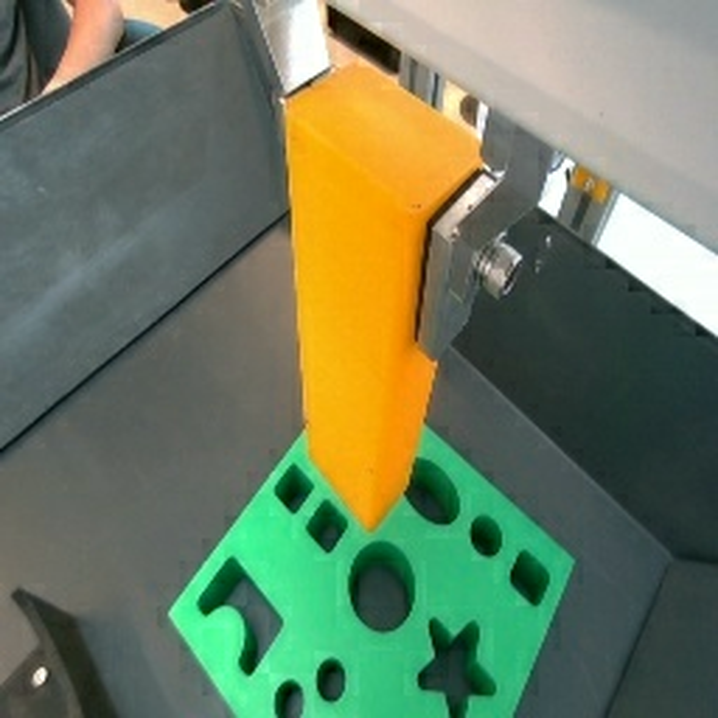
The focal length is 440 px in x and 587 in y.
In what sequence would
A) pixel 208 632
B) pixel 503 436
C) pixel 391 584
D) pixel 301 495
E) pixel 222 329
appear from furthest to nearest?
pixel 222 329, pixel 503 436, pixel 301 495, pixel 391 584, pixel 208 632

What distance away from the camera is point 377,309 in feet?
0.416

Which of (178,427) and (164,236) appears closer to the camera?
(178,427)

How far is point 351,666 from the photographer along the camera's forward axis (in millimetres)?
318

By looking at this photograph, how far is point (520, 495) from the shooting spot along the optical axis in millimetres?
425

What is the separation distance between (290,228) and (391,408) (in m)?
0.471

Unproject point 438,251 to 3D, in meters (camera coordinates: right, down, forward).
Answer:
(0.021, -0.019, 0.105)

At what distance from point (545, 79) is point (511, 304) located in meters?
0.385

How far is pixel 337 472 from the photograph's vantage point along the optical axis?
20.7 cm

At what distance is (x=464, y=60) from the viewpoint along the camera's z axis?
77mm

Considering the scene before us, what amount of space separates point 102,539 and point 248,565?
0.538ft

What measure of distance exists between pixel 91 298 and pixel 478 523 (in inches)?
17.54

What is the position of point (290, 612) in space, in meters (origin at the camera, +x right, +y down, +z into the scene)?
(-0.047, 0.147, 0.335)

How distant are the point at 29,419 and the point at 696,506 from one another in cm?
64.6

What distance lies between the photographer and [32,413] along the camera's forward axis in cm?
46.4

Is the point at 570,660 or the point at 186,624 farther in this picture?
the point at 570,660

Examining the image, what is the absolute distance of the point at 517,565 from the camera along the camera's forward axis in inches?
14.54

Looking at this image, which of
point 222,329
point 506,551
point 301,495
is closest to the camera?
point 506,551

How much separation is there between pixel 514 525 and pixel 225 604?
25.2 cm

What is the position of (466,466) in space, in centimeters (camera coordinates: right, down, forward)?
(10.2, 7.2, 38.6)

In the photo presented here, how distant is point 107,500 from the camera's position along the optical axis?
428mm

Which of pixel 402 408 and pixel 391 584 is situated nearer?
pixel 402 408

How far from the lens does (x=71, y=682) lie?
1.022 feet
